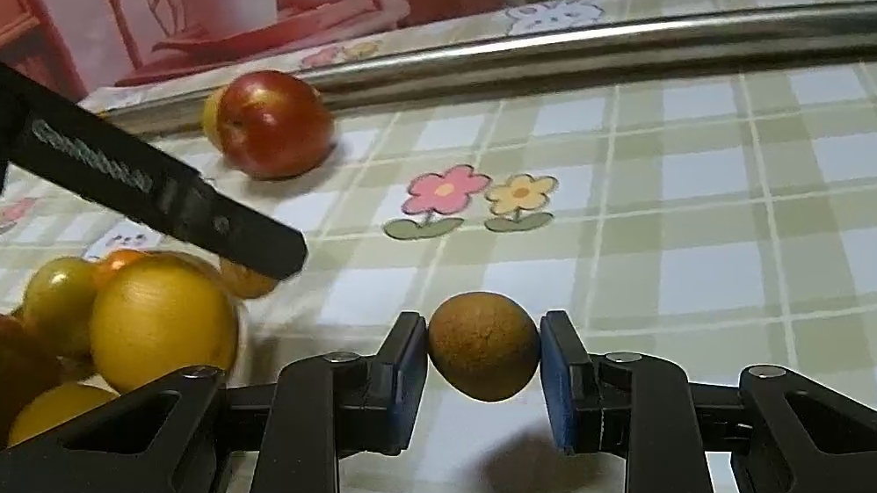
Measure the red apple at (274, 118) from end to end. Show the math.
Real span ~ 6.3 cm
Opposite edges: (274, 70), (274, 178)
Apparent span = 178 - 70 = 108 px
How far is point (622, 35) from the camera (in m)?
0.36
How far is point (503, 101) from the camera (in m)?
0.39
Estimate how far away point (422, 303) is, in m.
0.26
